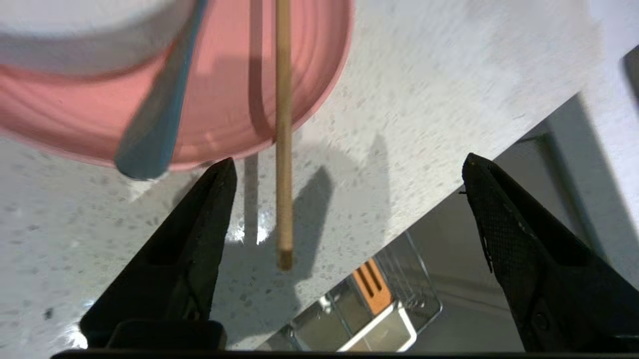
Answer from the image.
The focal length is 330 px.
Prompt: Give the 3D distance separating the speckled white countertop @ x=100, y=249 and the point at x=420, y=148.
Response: 20.3 cm

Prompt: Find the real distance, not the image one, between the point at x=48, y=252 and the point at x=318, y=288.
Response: 13.2 cm

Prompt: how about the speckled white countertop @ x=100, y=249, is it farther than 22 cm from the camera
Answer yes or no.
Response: No

